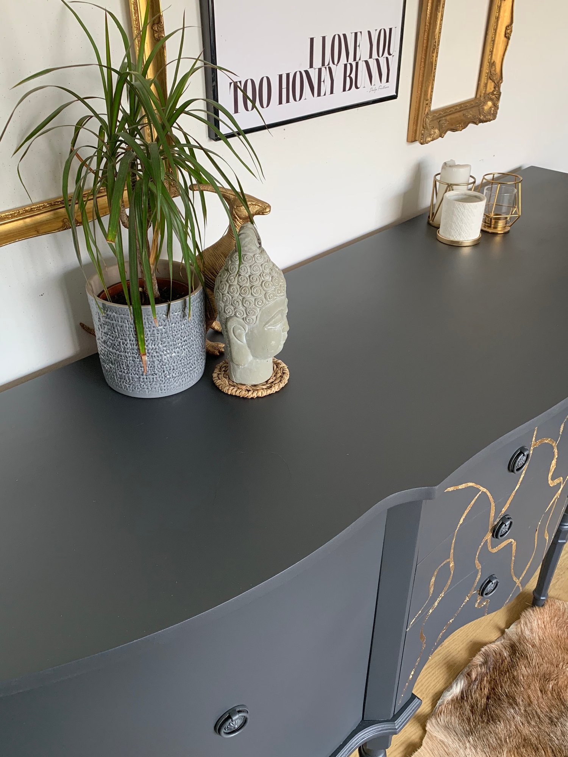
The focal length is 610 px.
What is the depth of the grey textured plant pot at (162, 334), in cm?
85.5
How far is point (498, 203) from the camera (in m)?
1.50
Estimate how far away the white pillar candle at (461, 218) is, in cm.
136.3
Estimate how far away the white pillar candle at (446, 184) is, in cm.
144.3
